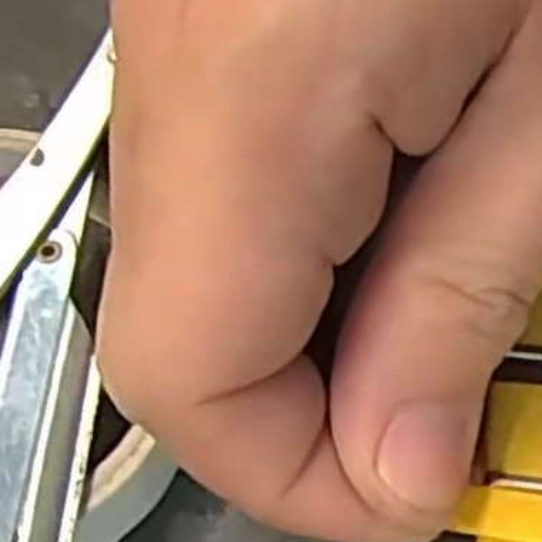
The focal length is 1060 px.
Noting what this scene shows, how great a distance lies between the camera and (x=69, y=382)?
0.572 feet

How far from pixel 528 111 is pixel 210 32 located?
1.68 inches

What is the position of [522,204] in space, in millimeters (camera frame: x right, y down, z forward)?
(33, -9, 137)

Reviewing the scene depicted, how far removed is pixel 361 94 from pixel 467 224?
0.028m

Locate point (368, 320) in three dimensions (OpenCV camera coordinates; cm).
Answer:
(1.3, 0.7, 14.3)

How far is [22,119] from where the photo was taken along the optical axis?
23.3 cm

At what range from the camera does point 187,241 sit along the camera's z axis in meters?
0.125

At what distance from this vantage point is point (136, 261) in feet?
0.419

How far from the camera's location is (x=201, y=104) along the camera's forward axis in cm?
12.2

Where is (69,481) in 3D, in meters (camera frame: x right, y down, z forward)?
(-0.031, 0.032, 0.168)

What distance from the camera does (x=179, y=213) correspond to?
125 millimetres

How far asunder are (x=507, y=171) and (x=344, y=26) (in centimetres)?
3.3

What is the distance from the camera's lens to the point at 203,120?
0.401 ft

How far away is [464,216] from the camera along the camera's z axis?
0.455 feet

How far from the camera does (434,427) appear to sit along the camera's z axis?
143 mm

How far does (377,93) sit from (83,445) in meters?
0.081
